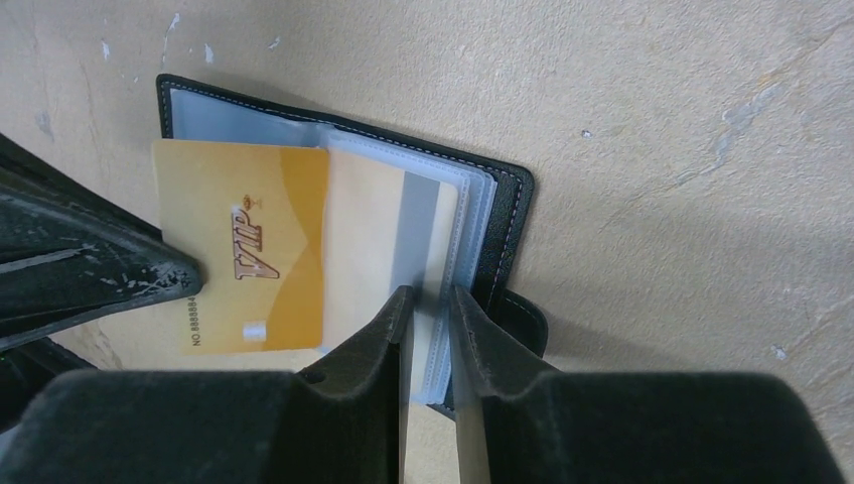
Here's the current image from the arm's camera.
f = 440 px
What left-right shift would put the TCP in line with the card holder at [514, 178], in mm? 26 mm to the right
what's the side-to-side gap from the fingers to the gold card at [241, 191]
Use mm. 64 mm to the left
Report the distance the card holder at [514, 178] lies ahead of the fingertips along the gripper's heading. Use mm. 18 mm
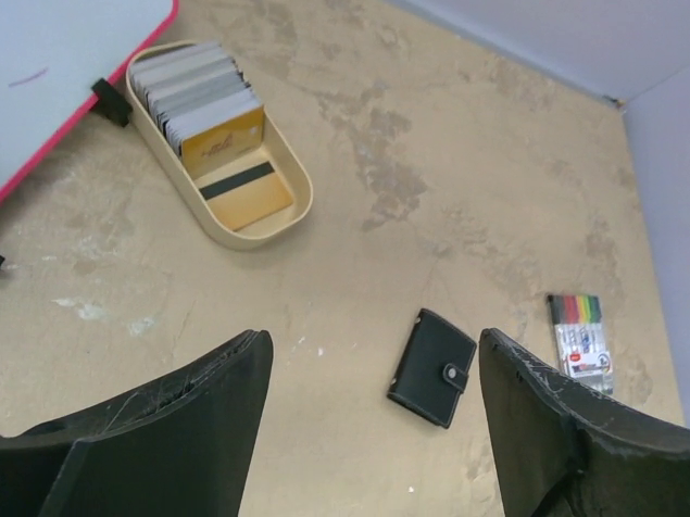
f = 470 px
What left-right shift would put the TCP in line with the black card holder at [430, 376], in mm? 42 mm to the right
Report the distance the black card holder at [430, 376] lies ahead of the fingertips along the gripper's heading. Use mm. 158 mm
